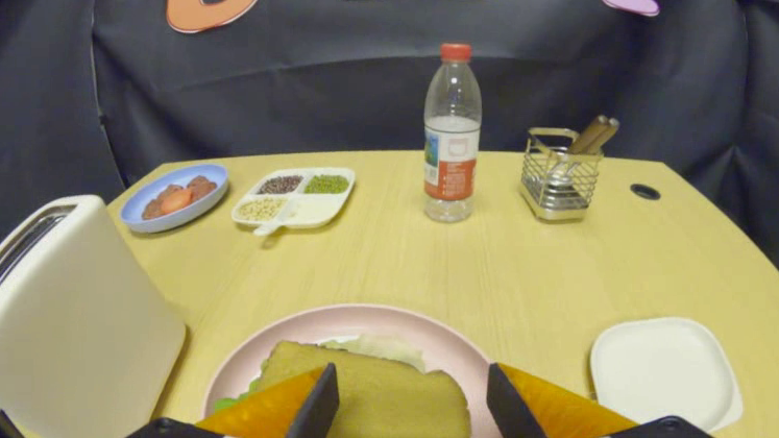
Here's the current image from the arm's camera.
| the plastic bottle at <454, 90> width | 5.8 centimeters |
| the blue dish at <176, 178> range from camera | 49.7 centimeters |
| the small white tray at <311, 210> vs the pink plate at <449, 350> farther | the small white tray |
